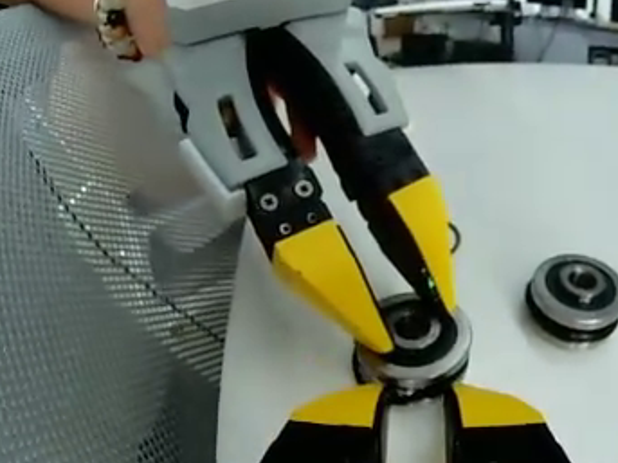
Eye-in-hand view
How much distance separates the camera from the point at [554, 33]? I need it in mm.

Around 1661mm.

How far apart are the point at [424, 438] and the point at [554, 33] in real space, point to point? I need it in mm.

Around 2399mm.

Need depth of the point at [285, 94] from the camera. I need it in mm.

Around 162mm.

Find which of the point at [395, 72] and the point at [546, 395] lies farther from the camera.

The point at [395, 72].

What's the distance to the point at [424, 438] from the camera position? I need it in mm.

Around 110mm.

How far from the camera would you say the point at [584, 343] is? I need it in mm.

Around 114mm.

Give the 3D distance separating the point at [584, 343] and the point at [285, 94]. I need it in mm.

Around 163mm.

